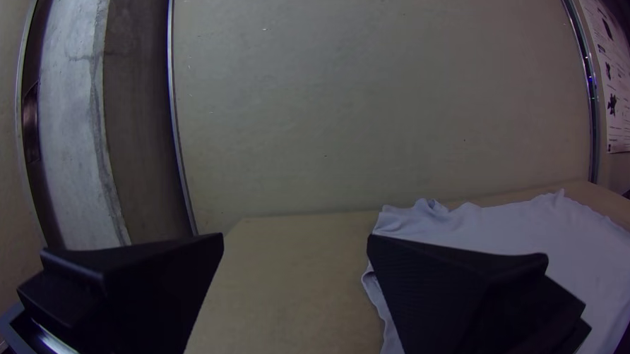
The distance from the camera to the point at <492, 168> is 540 millimeters.
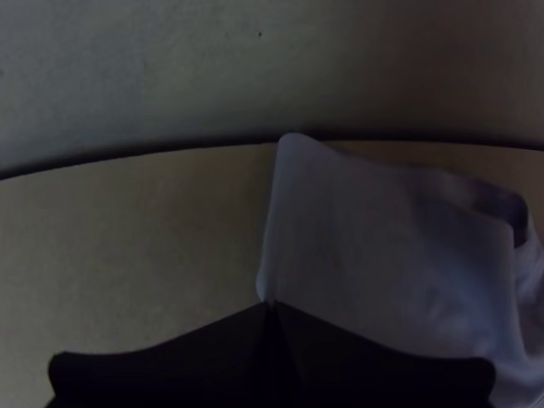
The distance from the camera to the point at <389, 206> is 141 millimeters.
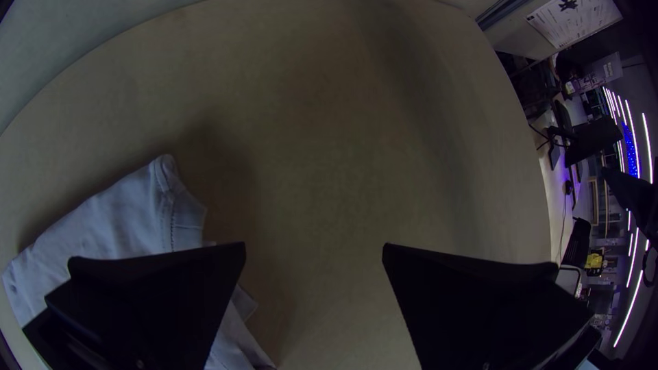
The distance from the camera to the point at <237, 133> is 198 millimeters.
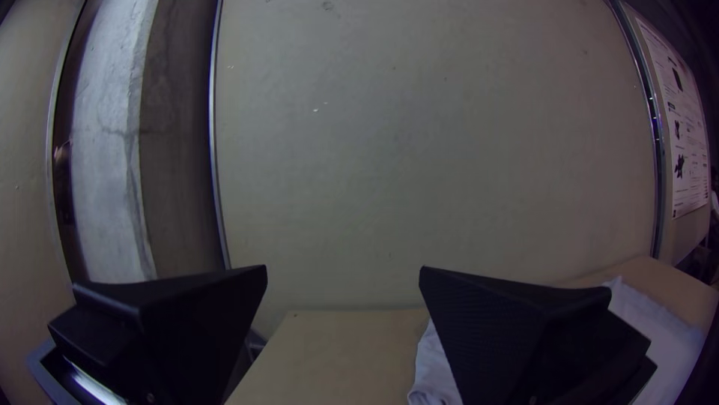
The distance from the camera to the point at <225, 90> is 579 millimeters.
